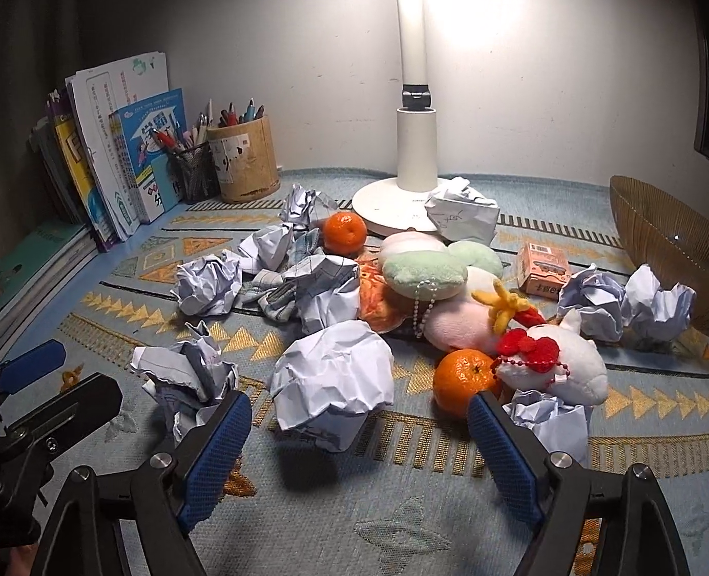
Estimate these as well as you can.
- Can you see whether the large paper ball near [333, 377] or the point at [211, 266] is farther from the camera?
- the point at [211, 266]
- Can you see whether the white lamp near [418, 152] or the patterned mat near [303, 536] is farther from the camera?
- the white lamp
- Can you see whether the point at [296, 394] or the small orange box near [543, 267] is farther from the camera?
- the small orange box near [543, 267]
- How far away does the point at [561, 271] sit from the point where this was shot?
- 22 cm
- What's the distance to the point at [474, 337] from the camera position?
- 17 cm
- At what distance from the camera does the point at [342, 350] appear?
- 15 cm
